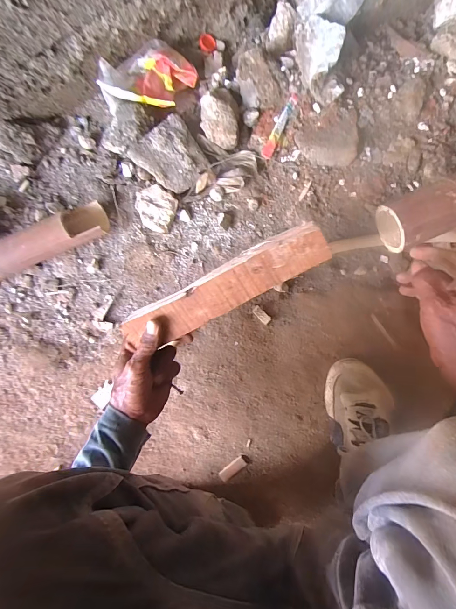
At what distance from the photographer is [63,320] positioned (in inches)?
22.85

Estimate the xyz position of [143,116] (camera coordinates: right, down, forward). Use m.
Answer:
(-0.134, -0.297, 0.497)

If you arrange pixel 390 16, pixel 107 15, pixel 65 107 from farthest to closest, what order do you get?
pixel 65 107 → pixel 390 16 → pixel 107 15

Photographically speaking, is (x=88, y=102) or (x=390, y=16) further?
(x=88, y=102)

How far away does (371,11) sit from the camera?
0.47 metres

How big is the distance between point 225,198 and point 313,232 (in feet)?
0.79

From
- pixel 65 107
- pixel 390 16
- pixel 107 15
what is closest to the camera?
pixel 107 15

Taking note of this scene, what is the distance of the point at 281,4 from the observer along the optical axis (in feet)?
1.59

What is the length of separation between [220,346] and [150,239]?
22.4 cm

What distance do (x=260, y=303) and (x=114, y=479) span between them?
0.36m

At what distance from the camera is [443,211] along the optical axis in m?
0.34

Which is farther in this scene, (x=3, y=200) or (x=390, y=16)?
(x=3, y=200)

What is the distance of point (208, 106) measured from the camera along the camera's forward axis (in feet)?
1.59

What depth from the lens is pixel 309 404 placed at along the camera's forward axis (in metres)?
0.53

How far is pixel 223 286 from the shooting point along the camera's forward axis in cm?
36.1

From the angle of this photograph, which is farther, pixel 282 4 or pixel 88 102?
pixel 88 102

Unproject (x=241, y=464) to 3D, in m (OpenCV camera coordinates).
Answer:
(0.023, 0.277, 0.544)

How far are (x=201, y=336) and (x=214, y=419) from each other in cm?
14.5

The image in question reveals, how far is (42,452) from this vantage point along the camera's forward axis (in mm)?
567

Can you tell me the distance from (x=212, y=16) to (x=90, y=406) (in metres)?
0.68

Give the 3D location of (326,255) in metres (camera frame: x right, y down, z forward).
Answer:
(0.106, -0.053, 0.339)

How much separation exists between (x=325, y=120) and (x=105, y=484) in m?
0.54

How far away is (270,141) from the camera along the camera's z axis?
495 millimetres
